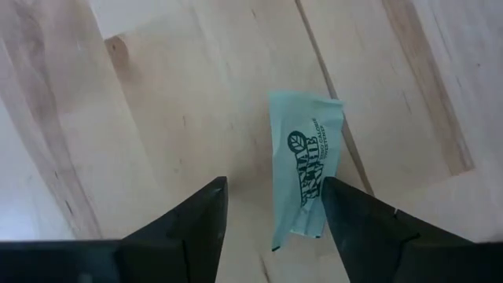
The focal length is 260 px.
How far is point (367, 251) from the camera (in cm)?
7.3
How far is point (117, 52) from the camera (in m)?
0.113
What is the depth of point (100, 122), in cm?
11.4
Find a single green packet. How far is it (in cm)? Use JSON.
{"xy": [310, 166], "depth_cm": 10.3}
